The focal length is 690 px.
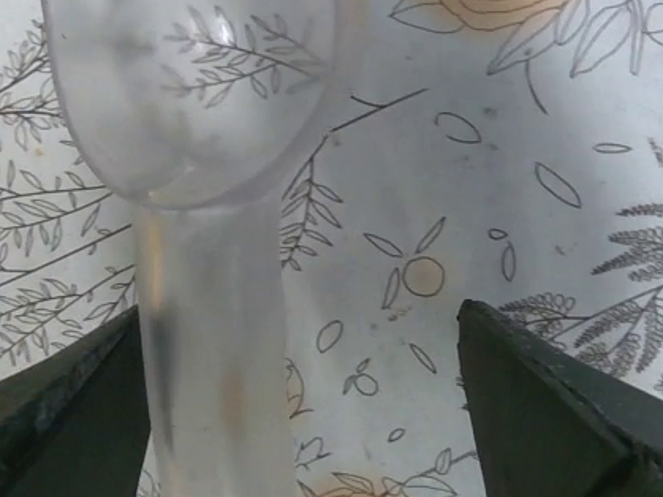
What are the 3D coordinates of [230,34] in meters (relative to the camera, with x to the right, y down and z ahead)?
(-0.023, -0.050, 0.157)

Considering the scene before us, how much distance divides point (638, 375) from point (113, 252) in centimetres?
12.4

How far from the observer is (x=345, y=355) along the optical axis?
159mm

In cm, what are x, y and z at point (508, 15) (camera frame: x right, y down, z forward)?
(3.8, -5.0, 14.8)

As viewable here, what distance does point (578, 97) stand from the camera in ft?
0.482

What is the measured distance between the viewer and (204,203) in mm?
158

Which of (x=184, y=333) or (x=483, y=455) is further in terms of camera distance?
(x=184, y=333)

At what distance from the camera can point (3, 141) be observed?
16.7 centimetres

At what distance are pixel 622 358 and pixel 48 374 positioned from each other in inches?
4.58

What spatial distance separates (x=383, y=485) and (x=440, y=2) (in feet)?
0.361

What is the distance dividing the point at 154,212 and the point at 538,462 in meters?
0.102

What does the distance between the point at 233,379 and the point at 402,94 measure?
0.249 ft

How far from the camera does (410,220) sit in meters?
0.154

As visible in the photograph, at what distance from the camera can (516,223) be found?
0.151 m

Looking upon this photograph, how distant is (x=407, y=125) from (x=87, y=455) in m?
0.093

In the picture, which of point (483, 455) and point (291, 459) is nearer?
point (483, 455)

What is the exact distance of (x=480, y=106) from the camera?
15.0 centimetres

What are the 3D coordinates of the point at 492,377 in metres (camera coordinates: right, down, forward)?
(0.030, 0.024, 0.130)

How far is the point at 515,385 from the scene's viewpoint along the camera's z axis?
0.378 feet

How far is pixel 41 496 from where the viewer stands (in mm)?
89
